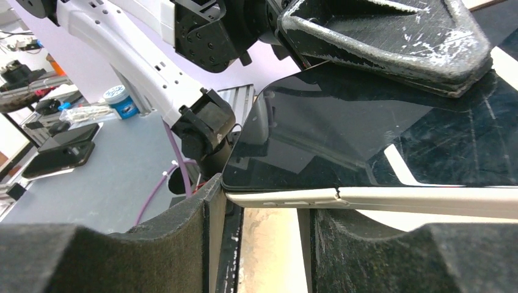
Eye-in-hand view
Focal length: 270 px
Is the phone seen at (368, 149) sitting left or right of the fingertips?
right

